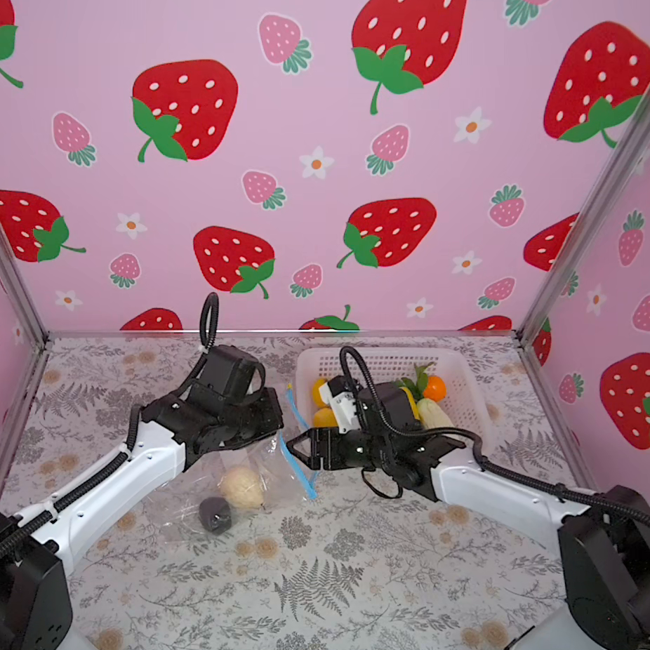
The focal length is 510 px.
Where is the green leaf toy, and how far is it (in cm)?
(423, 379), 106.7 cm
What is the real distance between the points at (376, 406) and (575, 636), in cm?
32.9
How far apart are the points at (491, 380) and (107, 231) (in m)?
0.900
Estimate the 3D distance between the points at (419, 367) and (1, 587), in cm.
86.2
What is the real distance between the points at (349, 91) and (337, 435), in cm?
57.5
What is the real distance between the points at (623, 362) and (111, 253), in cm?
104.0
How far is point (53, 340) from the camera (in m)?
1.255
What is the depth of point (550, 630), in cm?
57.0
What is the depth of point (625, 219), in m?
0.954
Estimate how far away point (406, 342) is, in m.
1.237
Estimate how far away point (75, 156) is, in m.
0.940
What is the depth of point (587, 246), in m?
1.053
